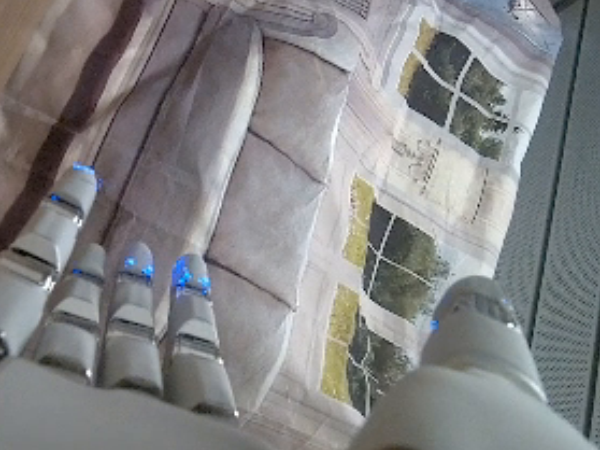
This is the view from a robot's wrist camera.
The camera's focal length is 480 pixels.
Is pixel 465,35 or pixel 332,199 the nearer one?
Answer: pixel 332,199
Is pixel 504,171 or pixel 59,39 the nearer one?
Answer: pixel 59,39
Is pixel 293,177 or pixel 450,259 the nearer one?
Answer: pixel 293,177
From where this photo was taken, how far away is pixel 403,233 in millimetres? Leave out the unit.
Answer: 865
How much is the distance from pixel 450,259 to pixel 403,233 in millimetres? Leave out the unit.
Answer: 95
